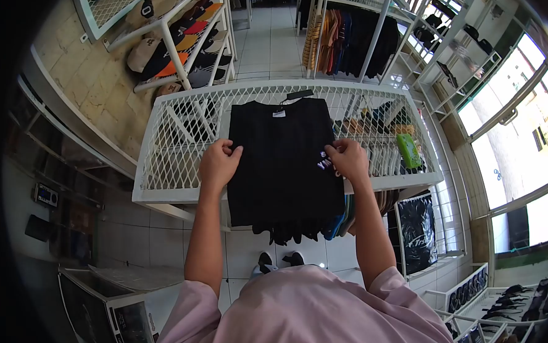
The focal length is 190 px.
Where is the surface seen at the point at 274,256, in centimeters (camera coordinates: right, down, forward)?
(-0.3, 63.7, 133.9)

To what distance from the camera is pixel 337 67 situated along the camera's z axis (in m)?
1.748

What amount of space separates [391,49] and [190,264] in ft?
7.318

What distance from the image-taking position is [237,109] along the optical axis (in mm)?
533

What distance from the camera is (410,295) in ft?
0.684

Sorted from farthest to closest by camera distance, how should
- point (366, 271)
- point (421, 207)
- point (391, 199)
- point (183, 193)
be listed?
point (421, 207) → point (391, 199) → point (183, 193) → point (366, 271)

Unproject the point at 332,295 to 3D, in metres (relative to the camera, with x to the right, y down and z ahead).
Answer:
(0.104, 0.232, 0.287)

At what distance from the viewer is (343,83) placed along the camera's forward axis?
0.981 meters

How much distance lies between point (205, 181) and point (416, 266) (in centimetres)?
103.9

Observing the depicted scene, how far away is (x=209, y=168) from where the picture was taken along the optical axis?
0.382 meters

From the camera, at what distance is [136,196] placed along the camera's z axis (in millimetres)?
450

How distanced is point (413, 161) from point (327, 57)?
1.634 metres

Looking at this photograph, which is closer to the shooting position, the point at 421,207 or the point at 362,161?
the point at 362,161

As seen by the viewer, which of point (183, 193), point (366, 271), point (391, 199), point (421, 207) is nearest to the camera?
point (366, 271)

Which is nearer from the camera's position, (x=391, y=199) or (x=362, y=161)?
(x=362, y=161)

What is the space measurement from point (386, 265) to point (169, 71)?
0.955m

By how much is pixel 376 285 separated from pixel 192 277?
380 millimetres

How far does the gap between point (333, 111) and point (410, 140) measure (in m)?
0.500

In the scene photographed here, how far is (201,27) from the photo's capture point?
2.479 feet

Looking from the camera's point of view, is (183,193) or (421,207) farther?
(421,207)

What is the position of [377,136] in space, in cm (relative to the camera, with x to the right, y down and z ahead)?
(50.6, -17.5, 82.9)

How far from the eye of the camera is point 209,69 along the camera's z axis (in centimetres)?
99.2

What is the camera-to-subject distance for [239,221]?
0.447m
